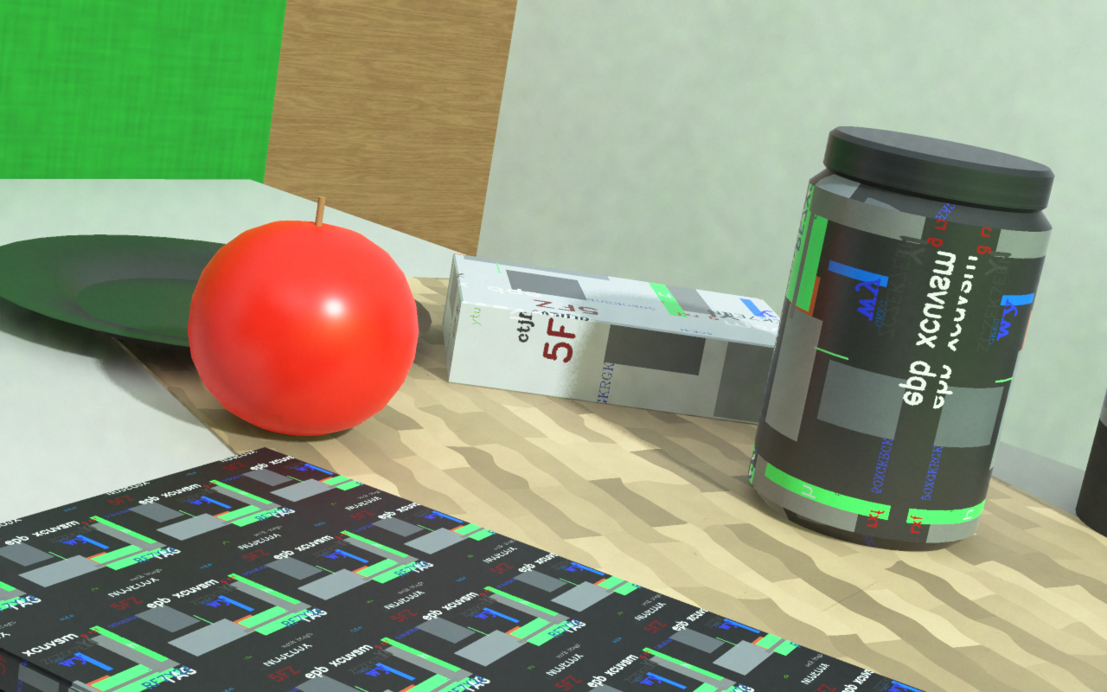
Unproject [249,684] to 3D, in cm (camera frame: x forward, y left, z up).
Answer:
(37.8, 7.1, -7.9)

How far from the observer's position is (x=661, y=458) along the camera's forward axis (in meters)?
0.636

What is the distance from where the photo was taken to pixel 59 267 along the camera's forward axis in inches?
28.57

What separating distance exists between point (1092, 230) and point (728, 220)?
0.869 ft

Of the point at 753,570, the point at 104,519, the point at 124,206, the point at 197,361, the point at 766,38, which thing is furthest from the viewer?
the point at 766,38

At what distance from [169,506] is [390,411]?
0.551 feet

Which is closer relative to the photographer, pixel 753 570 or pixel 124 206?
pixel 753 570

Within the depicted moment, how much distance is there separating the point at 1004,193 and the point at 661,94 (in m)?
0.657

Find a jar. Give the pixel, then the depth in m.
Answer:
(900,338), 0.553 m

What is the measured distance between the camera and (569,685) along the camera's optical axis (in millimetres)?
406

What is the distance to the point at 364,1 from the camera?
3.972 meters

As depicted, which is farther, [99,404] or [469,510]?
[99,404]

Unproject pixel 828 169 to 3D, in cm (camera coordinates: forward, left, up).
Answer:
(57.9, -9.8, 6.3)

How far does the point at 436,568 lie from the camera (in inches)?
18.29

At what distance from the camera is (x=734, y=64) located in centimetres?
114.2

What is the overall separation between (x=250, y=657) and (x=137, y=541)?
2.85 inches

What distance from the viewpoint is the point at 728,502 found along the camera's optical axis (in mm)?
597

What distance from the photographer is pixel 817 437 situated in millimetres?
571
